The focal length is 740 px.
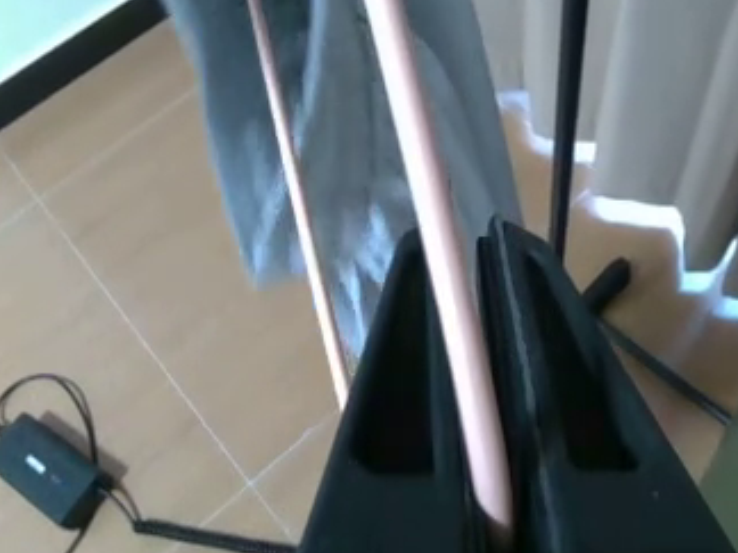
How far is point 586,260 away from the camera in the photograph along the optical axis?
1.166 m

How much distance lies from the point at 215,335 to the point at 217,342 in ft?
0.047

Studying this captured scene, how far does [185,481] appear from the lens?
4.004ft

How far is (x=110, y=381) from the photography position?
52.97 inches

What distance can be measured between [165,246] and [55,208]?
0.292m

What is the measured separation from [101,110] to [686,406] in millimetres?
1335

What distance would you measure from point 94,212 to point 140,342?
33.1 cm

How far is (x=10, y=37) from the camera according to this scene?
175.1 centimetres

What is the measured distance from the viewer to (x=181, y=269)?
142.1 cm

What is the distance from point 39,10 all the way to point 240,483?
123.0 centimetres

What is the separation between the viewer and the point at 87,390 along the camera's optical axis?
134.9 cm

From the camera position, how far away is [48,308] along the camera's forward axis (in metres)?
1.454

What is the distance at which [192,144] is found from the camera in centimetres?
155.4

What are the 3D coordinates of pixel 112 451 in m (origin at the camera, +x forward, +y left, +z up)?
(1.278, 0.429, -0.294)

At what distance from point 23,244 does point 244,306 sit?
0.528 m

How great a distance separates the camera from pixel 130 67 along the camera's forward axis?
1695mm

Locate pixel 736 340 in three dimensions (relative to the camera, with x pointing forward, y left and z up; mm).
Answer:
(1037, -529, -91)

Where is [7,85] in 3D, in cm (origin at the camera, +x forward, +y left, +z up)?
(170.9, 80.6, 42.9)
